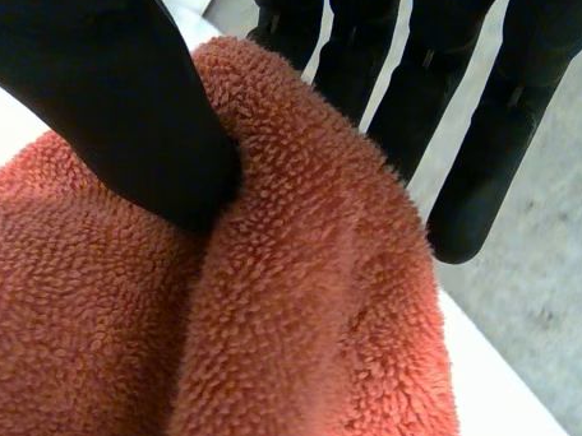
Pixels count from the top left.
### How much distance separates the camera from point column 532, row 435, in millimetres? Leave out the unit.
499

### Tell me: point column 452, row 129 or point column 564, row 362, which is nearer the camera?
point column 564, row 362

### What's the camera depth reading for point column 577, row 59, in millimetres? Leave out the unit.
588

